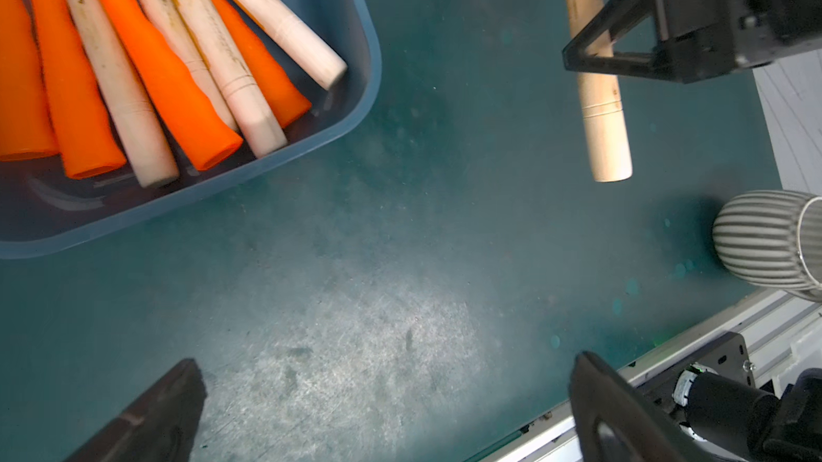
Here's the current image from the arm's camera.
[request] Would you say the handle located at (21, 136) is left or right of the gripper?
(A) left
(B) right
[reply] A
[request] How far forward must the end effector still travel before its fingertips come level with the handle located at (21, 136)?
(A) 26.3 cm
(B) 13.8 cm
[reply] B
